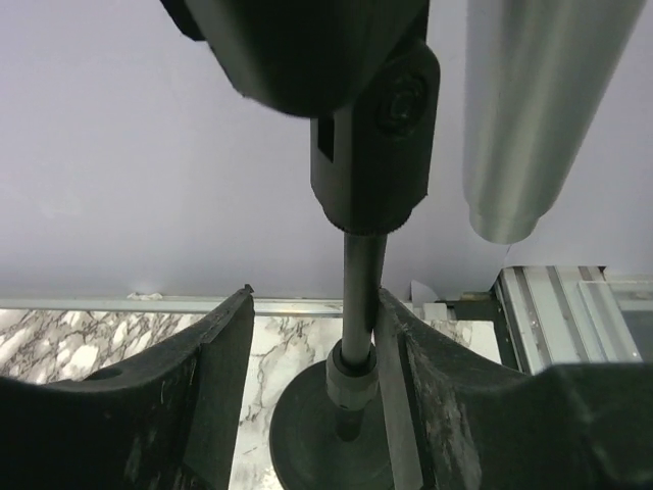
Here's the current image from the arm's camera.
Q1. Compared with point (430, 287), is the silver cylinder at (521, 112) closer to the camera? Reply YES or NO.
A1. YES

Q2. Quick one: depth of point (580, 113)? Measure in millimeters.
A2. Around 93 mm.

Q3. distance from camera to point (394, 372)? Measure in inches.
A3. Its depth is about 3.9 in.

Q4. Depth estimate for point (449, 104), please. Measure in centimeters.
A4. I'd estimate 22.7 cm.

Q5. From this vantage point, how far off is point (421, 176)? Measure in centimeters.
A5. I'd estimate 7.8 cm.

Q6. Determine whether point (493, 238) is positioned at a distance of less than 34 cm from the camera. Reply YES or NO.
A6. YES

